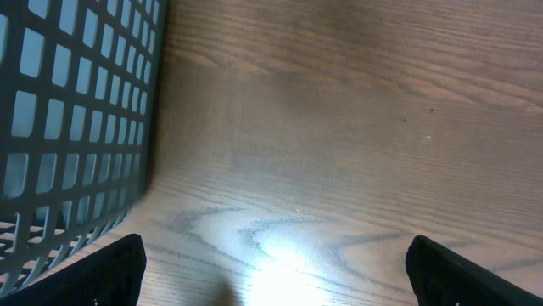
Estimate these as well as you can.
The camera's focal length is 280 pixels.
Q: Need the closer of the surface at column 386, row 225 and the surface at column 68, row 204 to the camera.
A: surface at column 68, row 204
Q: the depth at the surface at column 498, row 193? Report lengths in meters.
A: 0.354
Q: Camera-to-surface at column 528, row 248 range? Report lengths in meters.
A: 0.351
